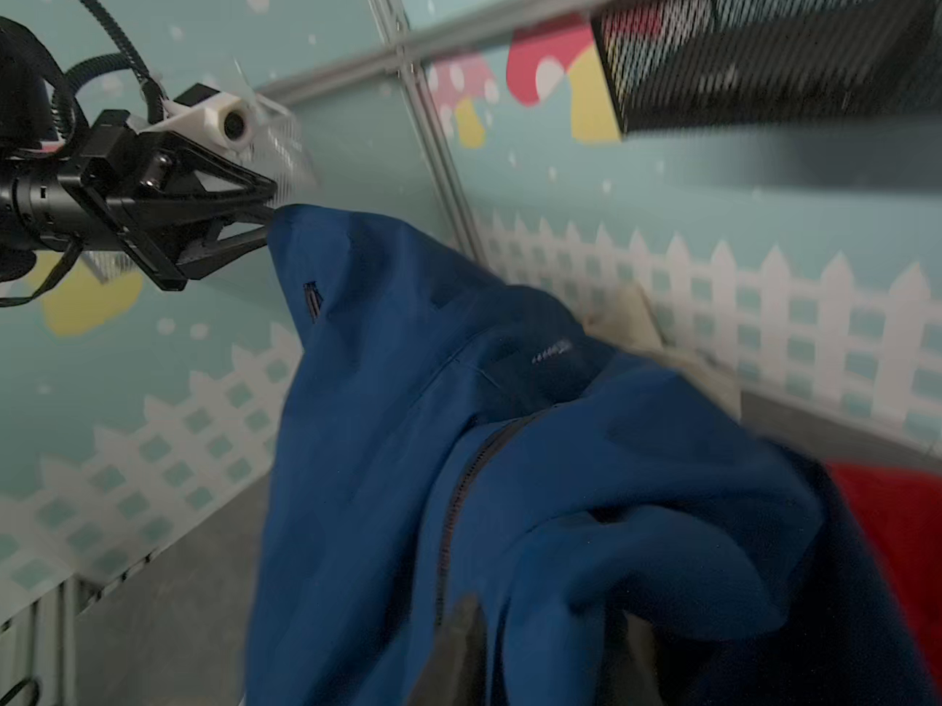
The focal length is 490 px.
Query: Give the lateral move that would center the gripper on the blue jacket near x=447, y=357. (Unit: millimeters) Count left as positive.
Result: +49
Query: How far into the scene is the blue jacket near x=447, y=357, counting from the camera (millimeters)?
Result: 257
